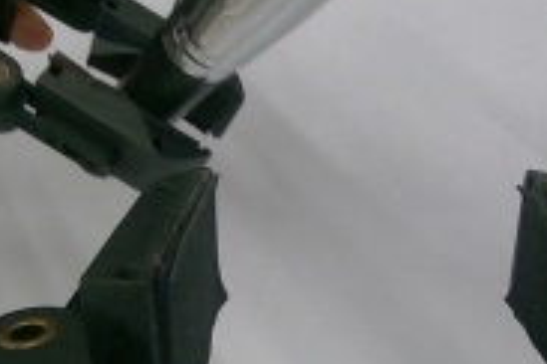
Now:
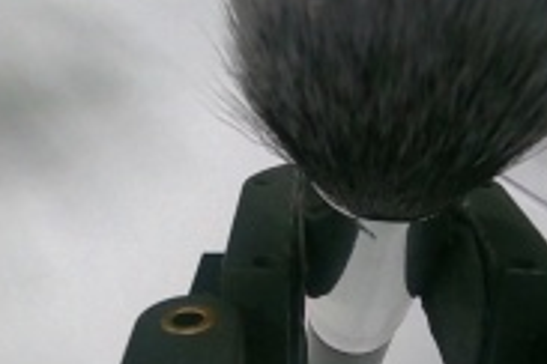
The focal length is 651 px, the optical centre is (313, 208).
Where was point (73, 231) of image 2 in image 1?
hidden
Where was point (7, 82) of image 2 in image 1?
hidden
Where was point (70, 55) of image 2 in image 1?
out of view
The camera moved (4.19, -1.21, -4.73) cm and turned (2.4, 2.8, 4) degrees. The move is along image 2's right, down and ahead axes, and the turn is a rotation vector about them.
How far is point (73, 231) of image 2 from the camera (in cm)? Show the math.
Match in image 1: hidden, so can't triangulate
Depth ≈ 31.8 cm
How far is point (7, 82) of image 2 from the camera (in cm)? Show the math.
Match in image 1: hidden, so can't triangulate
Depth ≈ 40.5 cm
